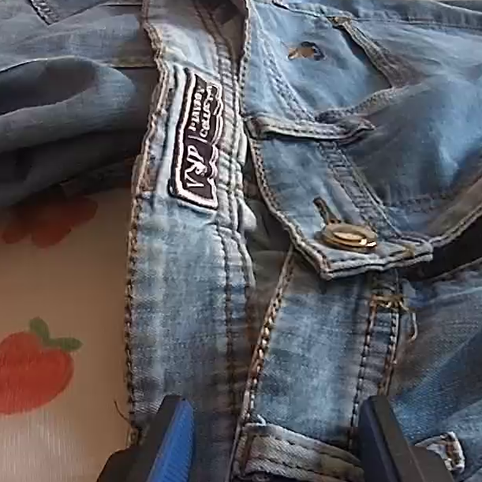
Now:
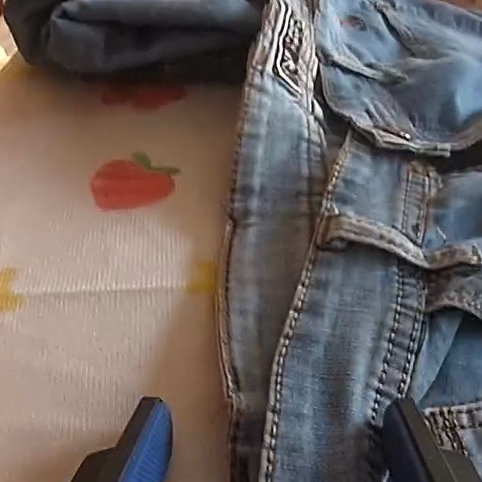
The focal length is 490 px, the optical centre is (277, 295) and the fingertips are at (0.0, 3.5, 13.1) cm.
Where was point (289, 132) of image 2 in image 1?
[196, 285]
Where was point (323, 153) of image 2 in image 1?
[249, 301]
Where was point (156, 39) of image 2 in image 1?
[32, 163]
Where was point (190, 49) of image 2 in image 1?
[77, 164]
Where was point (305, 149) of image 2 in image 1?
[223, 304]
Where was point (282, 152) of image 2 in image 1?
[189, 320]
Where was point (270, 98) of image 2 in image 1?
[165, 238]
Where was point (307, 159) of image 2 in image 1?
[225, 321]
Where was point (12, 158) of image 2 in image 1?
out of view
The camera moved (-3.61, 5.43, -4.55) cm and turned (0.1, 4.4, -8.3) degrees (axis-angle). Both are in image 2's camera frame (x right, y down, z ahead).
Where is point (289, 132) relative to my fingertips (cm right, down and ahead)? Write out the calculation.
Match in image 1: (196, 285)
Lens distortion: small
Without the rotation = (196, 285) rotated by (-0.1, -4.4, 8.3) degrees = (159, 271)
Disparity in y = 271 − 132 = 139 px
Pixels from centre = 271 − 295 = -24 px
Depth = (focal length × move down − pixels from centre × move ahead) ÷ disparity = (490 × 5.43 − (-24) × (-4.55)) ÷ 139 = (2660.7 − 109.2) ÷ 139 = 2551.5 ÷ 139 = 18.4 cm
Right of the camera ≈ 0.5 cm
Down from the camera ≈ -6.3 cm
From the fingertips = (right, down, depth) − fingertips = (0.5, -6.3, 18.4) − (0.0, 3.5, 13.1) = (0.5, -9.8, 5.3) cm
Is that point where the fingertips would close? no
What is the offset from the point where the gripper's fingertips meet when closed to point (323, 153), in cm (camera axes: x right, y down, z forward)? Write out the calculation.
Match in image 1: (249, 301)
Lens distortion: small
Without the rotation = (249, 301) rotated by (-0.1, -4.4, 8.3) degrees = (210, 295)
Disparity in y = 295 − 153 = 142 px
Pixels from centre = 295 − 295 = 0 px
Depth = (focal length × move down − pixels from centre × move ahead) ÷ disparity = (490 × 5.43 − 0 × (-4.55)) ÷ 142 = (2660.7 − 0) ÷ 142 = 2660.7 ÷ 142 = 18.7 cm
Right of the camera ≈ 1.8 cm
Down from the camera ≈ -5.6 cm
From the fingertips = (right, down, depth) − fingertips = (1.8, -5.6, 18.7) − (0.0, 3.5, 13.1) = (1.8, -9.1, 5.6) cm
Is that point where the fingertips would close? no
